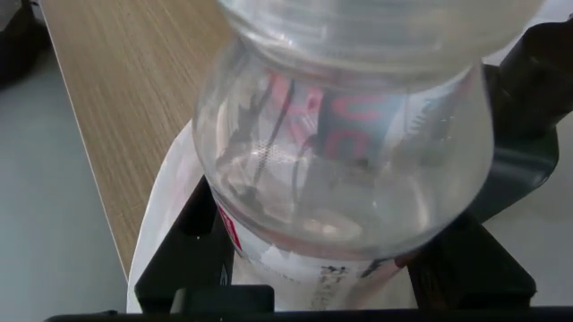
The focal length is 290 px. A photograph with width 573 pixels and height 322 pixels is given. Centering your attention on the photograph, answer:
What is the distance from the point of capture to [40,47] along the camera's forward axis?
138.1cm

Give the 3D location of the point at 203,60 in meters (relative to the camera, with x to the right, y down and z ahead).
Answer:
(-0.089, -0.105, 0.308)

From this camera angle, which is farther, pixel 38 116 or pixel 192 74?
pixel 38 116

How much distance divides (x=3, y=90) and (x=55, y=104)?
0.294 meters

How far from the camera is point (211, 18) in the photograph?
345 millimetres

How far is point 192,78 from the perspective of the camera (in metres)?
0.295

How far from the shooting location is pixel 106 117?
0.275 metres

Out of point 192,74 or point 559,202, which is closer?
point 559,202

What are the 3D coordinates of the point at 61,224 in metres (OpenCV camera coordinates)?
(-0.792, 0.224, 1.011)

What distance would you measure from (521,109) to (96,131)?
0.308 metres

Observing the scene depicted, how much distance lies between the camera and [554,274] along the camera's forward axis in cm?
18.5

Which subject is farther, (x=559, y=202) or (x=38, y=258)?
(x=38, y=258)

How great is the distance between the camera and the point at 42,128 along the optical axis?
1.235 m

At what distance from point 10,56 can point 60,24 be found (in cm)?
134.0

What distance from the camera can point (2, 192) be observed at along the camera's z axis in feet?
3.573

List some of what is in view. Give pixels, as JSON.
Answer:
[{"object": "white bag", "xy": [166, 224]}, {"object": "bottle", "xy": [349, 179]}]

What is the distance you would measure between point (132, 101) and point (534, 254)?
0.347 m

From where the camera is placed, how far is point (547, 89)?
4.26 inches
